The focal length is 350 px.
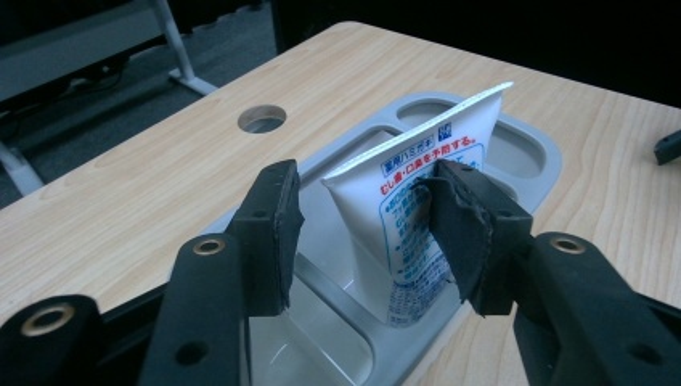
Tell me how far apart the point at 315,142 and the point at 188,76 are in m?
1.549

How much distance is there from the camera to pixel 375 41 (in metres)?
0.459

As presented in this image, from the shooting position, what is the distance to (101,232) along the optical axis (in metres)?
0.265

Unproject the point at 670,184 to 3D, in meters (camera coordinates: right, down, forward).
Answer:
(0.261, -0.007, 0.274)

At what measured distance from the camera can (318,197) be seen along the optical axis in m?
0.149

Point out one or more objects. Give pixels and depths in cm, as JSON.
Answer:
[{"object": "grey tray", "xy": [526, 148], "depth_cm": 14.3}]

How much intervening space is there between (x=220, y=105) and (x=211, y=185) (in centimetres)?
12.3

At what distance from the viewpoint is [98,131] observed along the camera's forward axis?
57.49 inches

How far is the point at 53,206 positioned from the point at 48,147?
1.476m

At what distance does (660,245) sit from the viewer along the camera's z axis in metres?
0.237

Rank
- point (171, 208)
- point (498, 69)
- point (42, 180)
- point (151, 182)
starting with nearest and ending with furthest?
1. point (171, 208)
2. point (151, 182)
3. point (498, 69)
4. point (42, 180)

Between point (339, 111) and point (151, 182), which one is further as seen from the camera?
point (339, 111)

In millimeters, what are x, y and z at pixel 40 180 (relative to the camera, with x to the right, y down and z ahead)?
(-1102, -46, 1270)

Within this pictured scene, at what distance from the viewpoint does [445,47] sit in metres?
0.440

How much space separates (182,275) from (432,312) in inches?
2.42

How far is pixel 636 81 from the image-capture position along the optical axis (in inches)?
18.41

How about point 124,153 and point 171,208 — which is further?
point 124,153

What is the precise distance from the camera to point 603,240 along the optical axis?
0.242 metres
